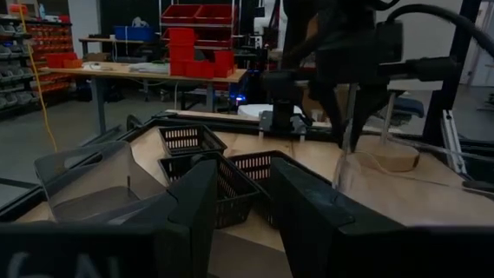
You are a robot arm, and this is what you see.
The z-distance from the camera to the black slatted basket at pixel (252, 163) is 495 mm.
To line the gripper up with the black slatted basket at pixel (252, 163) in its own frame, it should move 40 mm to the right and 179 mm down.
